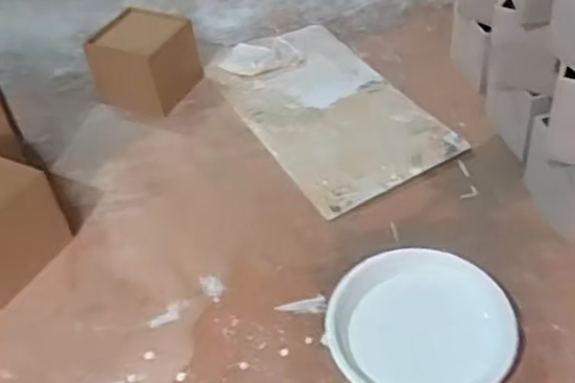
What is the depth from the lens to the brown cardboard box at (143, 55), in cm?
95.5
